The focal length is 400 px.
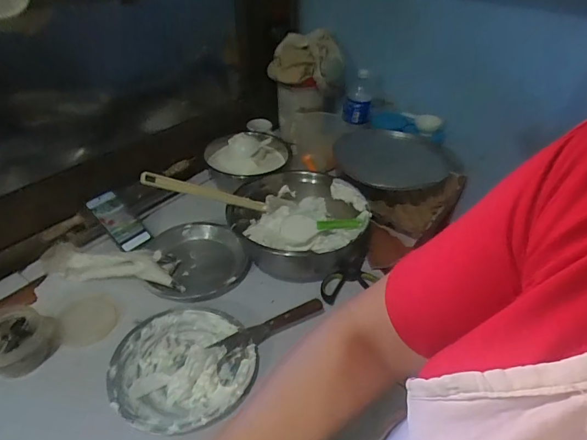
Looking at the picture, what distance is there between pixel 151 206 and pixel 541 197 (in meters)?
1.074

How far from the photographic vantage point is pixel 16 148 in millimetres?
1129

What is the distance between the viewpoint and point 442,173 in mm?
1434

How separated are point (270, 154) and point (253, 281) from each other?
0.412 meters

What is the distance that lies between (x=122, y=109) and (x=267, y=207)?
55.2 centimetres

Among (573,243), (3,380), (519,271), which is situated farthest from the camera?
(3,380)

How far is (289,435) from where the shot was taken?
13.98 inches

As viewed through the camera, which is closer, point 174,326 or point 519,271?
point 519,271

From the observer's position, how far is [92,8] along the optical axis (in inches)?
41.01

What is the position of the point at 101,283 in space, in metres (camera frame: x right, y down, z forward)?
(-0.410, 0.136, 0.849)

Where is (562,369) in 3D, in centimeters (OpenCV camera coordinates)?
(11.7, 6.5, 17.4)

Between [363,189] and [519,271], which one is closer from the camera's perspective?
[519,271]

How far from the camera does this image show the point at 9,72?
1.076m

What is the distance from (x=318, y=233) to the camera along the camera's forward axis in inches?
33.03

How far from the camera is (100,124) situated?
1172mm

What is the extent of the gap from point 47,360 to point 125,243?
11.44 inches

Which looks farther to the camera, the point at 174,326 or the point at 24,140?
the point at 24,140

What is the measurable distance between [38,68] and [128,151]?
1.024 feet

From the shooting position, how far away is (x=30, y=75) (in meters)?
1.081

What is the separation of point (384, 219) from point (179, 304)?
0.577 metres

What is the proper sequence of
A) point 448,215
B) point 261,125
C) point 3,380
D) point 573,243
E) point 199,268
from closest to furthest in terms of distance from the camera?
point 573,243, point 3,380, point 199,268, point 448,215, point 261,125

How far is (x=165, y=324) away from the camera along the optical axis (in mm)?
767

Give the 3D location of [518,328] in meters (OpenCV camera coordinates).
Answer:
(0.113, 0.055, 0.199)
